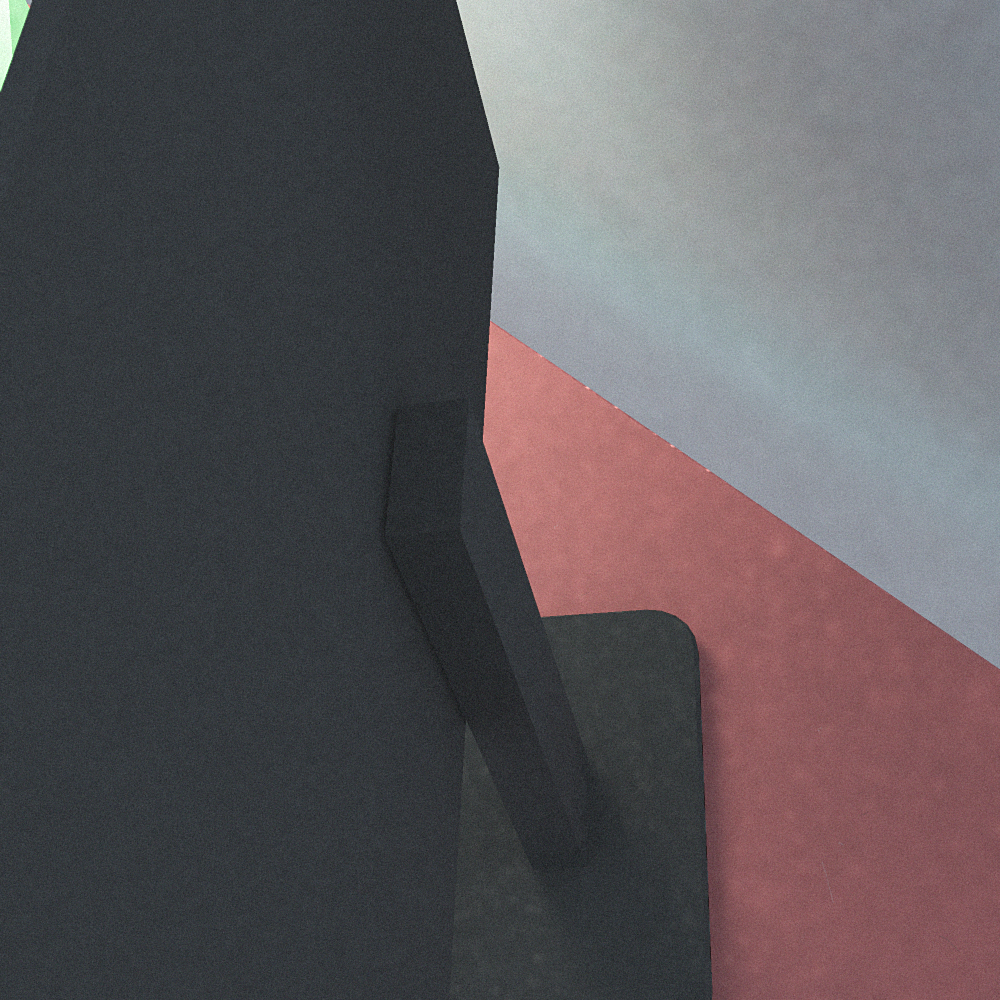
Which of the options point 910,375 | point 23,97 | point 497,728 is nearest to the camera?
point 23,97

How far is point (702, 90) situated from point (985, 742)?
0.340 m

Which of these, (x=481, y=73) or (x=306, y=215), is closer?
(x=306, y=215)

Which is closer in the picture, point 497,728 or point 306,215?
point 306,215

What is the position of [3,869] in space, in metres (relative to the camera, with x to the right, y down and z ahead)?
(-0.081, 0.060, 0.255)

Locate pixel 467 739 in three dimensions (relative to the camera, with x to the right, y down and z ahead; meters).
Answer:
(-0.016, 0.117, 0.765)

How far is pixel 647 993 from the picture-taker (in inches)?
26.54

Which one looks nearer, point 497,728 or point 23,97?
point 23,97

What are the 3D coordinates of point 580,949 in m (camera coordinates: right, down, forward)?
(0.036, 0.199, 0.691)

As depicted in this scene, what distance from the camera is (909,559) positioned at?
92.4cm

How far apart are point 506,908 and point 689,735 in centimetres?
11.9

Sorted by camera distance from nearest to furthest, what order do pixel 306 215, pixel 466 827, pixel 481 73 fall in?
1. pixel 306 215
2. pixel 466 827
3. pixel 481 73

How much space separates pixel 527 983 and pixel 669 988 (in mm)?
63

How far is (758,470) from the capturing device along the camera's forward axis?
0.999 meters

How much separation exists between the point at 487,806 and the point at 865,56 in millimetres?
378

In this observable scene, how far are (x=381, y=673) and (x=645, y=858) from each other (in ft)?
0.865

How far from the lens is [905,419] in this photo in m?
0.825

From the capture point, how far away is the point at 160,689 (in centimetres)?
32.3

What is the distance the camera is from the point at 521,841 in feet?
2.278

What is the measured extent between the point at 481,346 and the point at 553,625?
162mm

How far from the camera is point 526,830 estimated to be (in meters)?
0.685

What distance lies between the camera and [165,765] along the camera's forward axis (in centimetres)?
32.2

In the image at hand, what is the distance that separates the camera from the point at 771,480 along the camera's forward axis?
3.263 feet
